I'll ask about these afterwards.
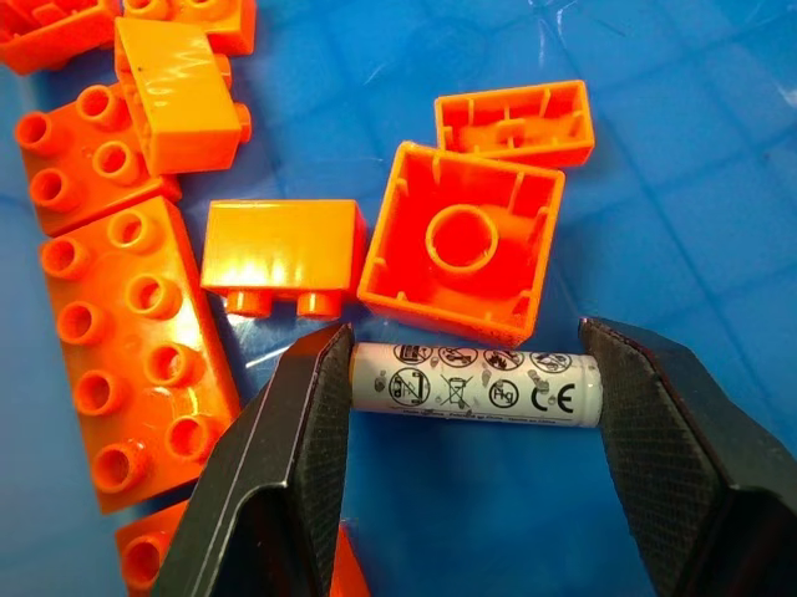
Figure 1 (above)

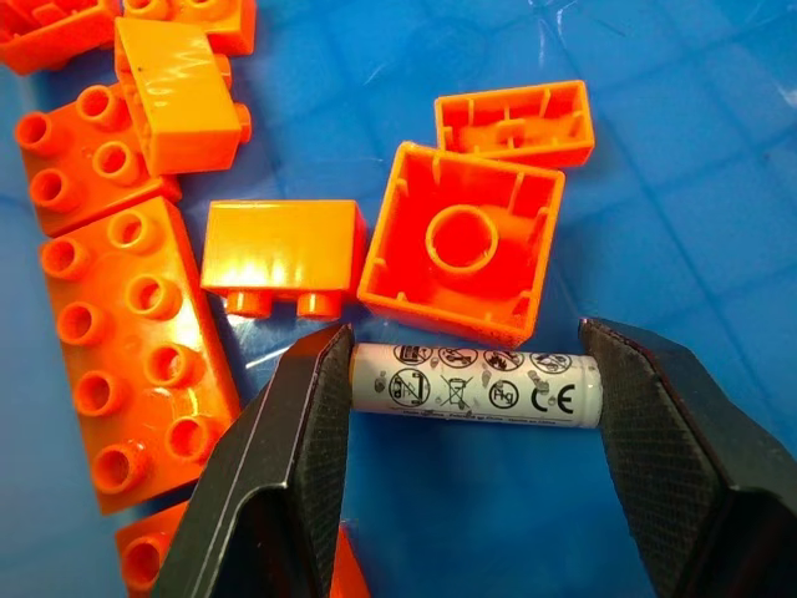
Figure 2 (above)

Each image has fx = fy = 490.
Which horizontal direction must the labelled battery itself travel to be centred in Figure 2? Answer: left
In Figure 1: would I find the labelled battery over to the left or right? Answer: right
